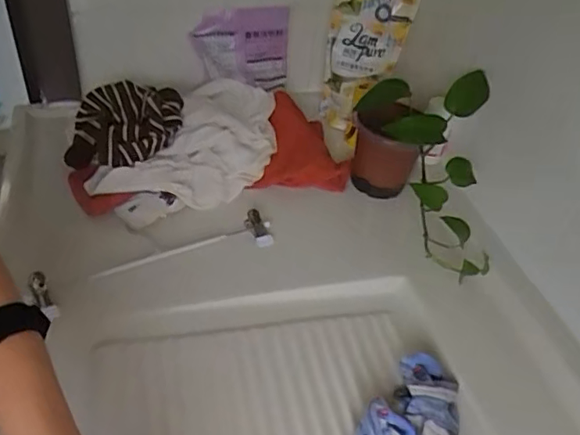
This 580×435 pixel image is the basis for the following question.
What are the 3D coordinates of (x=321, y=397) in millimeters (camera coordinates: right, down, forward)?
(33, 185, 579)

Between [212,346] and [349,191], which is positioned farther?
[349,191]

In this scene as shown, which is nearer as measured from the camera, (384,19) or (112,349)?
(112,349)

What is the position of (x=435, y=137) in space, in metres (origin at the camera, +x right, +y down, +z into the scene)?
(0.188, -0.104, 0.729)

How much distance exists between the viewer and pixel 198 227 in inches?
30.17

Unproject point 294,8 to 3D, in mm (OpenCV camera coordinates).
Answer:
(8, -370, 999)

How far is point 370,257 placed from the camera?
2.565 feet

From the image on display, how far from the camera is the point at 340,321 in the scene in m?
0.682

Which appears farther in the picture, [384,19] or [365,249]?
[384,19]

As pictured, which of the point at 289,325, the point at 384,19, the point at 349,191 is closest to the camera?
the point at 289,325

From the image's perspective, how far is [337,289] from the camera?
0.709 m

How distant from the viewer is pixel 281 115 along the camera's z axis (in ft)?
3.105

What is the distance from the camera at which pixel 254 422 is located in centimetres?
55.3

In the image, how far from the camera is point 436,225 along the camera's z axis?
2.399 ft

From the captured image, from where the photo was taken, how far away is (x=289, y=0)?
0.983 metres

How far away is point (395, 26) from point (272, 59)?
0.767 feet

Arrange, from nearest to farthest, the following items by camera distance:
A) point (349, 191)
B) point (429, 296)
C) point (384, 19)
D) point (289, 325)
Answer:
point (289, 325), point (429, 296), point (349, 191), point (384, 19)

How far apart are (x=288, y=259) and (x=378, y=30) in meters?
0.485

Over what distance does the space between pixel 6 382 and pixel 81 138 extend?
50.4 cm

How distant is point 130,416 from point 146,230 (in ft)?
0.933

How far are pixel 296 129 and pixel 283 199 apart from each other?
137 millimetres

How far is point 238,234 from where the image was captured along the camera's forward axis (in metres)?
0.745

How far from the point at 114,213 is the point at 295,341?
297 millimetres
